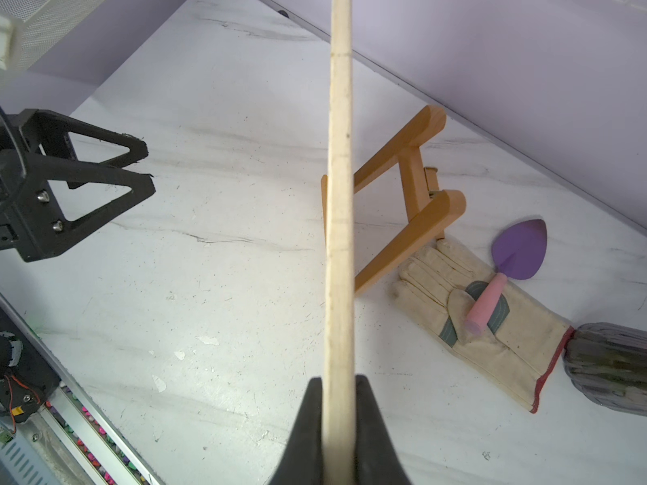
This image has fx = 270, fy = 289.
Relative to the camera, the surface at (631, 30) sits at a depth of 279 mm.
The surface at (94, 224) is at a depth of 215 mm.
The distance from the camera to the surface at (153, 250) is 476 mm.
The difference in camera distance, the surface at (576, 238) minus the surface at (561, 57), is 89 mm.
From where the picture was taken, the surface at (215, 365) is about 426 mm away.
